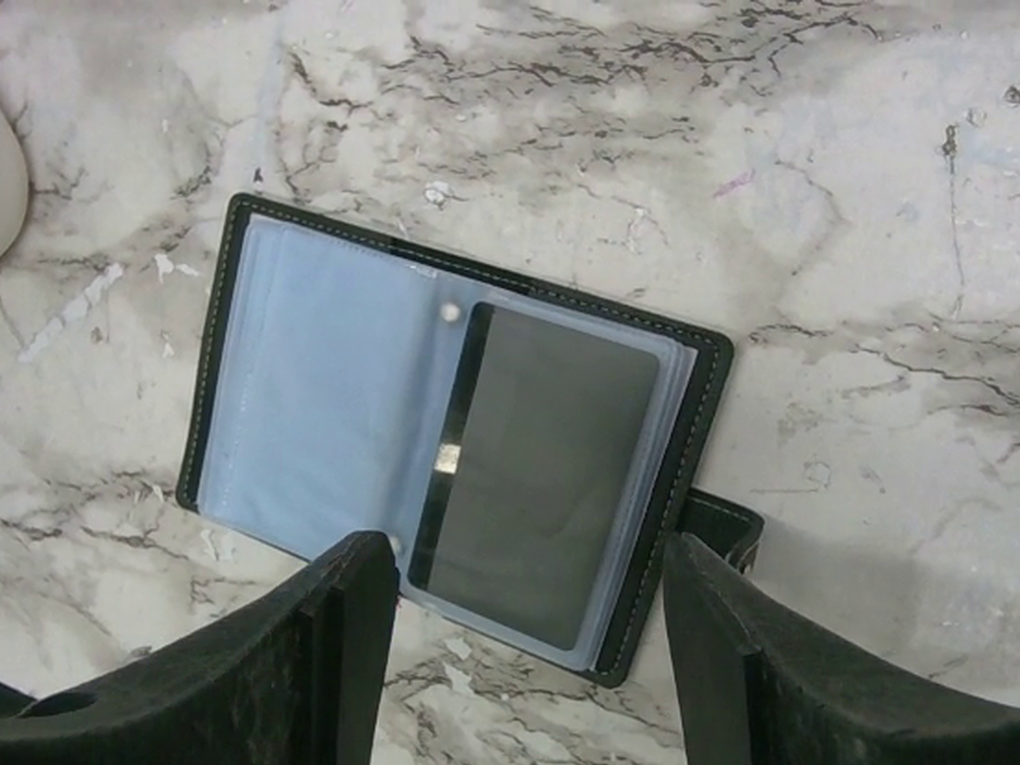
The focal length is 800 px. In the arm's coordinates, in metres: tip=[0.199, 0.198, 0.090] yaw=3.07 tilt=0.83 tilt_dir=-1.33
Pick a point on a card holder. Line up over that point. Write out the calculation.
Card holder: at (448, 405)
Going straight down, the gripper lands at: (615, 497)
Offset right in the picture ≈ -0.047 m
Offset up in the picture ≈ 0.024 m
Picture right, in the arm's axes = (cos(yaw), sin(yaw)) = (cos(3.07), sin(3.07)) = (-0.997, 0.072)
Picture up, in the arm's axes = (-sin(yaw), cos(yaw)) = (-0.072, -0.997)
Move = offset right × picture right + offset up × picture up = -0.047 × (-0.997, 0.072) + 0.024 × (-0.072, -0.997) = (0.045, -0.027) m
New position = tip + move = (0.199, 0.198) + (0.045, -0.027) = (0.244, 0.171) m
Length of the move = √(0.045² + (-0.027)²) = 0.052 m
Lined up to begin with (within 0.02 m)? 0.052 ≥ 0.02, so no
